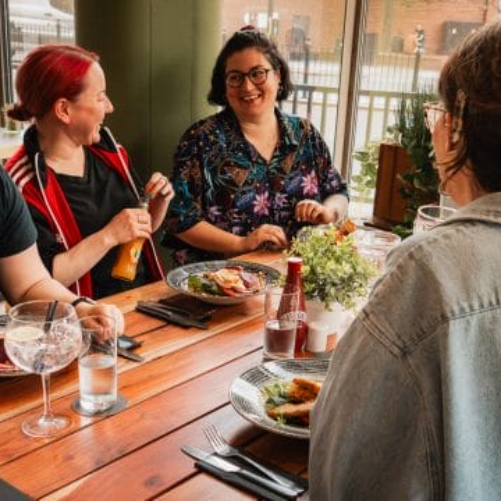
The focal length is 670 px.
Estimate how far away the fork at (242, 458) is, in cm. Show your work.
Endpoints: (205, 428), (298, 489)
Physical size ≈ 18.3 cm
Size in the image = √((298 - 205)² + (489 - 428)²) = 111 px
Distance from the camera = focal length × physical size / size in the image = 670 × 18.3 / 111 = 110.5 cm
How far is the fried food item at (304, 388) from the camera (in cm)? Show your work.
Endpoints: (288, 389), (320, 389)
Physical size ≈ 5.9 cm
Size in the image = 320 - 288 = 32 px
Distance from the camera = focal length × physical size / size in the image = 670 × 5.9 / 32 = 123.5 cm
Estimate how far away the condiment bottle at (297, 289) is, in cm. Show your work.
Endpoints: (291, 256), (299, 356)
Physical size ≈ 21.7 cm
Size in the image = √((299 - 291)² + (356 - 256)²) = 100 px
Distance from the camera = focal length × physical size / size in the image = 670 × 21.7 / 100 = 145.4 cm
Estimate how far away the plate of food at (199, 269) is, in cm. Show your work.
Endpoints: (167, 285), (279, 279)
Physical size ≈ 30.0 cm
Size in the image = √((279 - 167)² + (285 - 279)²) = 112 px
Distance from the camera = focal length × physical size / size in the image = 670 × 30.0 / 112 = 179.5 cm
